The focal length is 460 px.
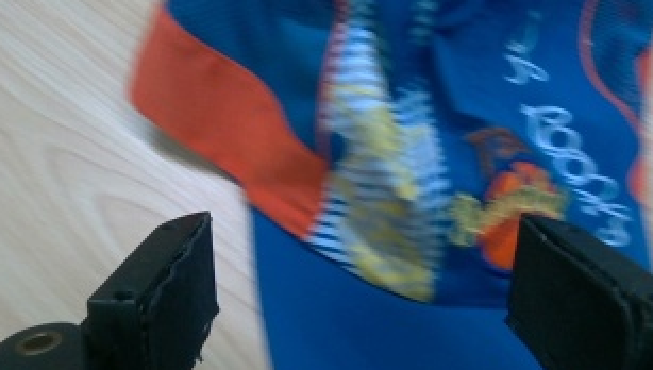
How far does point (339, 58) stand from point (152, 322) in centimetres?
8.7

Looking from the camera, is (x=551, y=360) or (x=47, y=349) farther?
(x=551, y=360)

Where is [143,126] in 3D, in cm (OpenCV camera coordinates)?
(-7.3, -2.3, 18.6)

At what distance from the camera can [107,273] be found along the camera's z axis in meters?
0.161

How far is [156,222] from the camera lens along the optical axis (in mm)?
171

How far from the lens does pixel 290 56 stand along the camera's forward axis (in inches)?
5.58

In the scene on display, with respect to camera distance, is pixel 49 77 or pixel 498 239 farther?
pixel 49 77

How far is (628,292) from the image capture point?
6.5 cm

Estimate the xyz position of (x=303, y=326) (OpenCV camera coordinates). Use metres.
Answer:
(-0.008, 0.049, 0.159)

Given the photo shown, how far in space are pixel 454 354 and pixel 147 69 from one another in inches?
5.74

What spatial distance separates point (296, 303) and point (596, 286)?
10.8cm

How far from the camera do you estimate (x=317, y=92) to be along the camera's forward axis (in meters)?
0.131

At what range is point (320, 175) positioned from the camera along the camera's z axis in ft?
0.471

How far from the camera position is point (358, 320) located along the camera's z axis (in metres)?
0.160

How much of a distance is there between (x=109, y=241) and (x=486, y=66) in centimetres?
14.1

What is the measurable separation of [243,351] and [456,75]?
4.41 inches

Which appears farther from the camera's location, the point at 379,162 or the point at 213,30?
the point at 213,30

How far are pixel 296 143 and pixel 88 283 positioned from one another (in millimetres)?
89

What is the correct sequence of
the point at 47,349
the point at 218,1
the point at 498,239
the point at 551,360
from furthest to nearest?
the point at 218,1 → the point at 498,239 → the point at 551,360 → the point at 47,349

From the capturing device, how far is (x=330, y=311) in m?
0.161

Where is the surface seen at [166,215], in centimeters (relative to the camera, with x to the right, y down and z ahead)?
(-6.0, 1.2, 17.2)

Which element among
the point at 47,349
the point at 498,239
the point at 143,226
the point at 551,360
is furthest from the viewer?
the point at 143,226

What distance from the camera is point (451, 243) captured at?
0.124 meters
